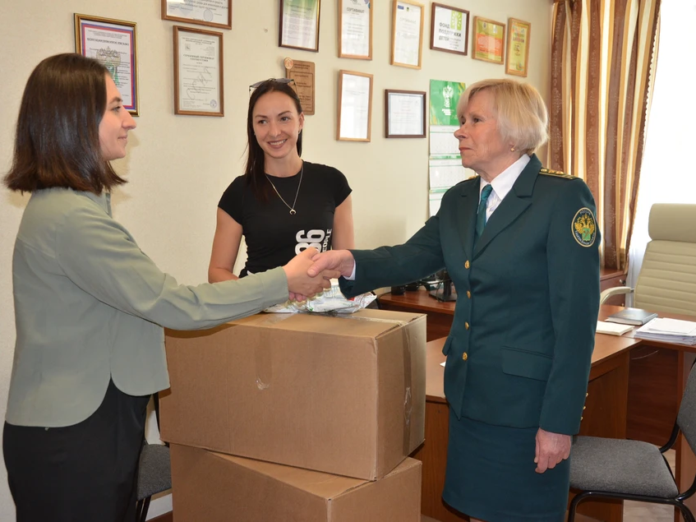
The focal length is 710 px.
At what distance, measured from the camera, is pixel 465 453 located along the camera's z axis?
1.81 m

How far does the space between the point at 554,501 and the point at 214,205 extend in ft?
6.09

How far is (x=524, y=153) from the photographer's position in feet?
6.01

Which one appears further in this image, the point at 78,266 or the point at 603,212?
the point at 603,212

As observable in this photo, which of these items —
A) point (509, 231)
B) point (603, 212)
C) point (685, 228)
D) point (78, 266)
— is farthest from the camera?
point (603, 212)

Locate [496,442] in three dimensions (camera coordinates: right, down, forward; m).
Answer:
(0.36, 0.45, 1.75)

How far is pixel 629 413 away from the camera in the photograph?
146 inches

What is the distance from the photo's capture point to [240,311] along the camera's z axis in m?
1.50

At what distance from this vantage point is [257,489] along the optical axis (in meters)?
1.61

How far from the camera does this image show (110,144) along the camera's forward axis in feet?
4.85

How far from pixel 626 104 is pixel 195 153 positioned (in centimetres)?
308

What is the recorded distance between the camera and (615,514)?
9.43 feet

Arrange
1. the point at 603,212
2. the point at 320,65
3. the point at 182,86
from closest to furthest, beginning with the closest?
the point at 182,86
the point at 320,65
the point at 603,212

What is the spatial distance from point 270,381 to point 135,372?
0.97ft

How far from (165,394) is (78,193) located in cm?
60

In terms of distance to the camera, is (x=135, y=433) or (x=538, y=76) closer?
(x=135, y=433)

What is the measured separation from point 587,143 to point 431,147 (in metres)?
1.33

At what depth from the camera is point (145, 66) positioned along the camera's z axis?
271 centimetres

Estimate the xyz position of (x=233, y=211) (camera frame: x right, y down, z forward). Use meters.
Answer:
(-0.38, -0.16, 2.36)

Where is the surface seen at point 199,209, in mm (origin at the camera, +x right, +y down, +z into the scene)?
(-614, -214, 2962)

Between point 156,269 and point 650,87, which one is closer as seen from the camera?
point 156,269

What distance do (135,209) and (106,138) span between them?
1305 mm

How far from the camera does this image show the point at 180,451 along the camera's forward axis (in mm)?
1810
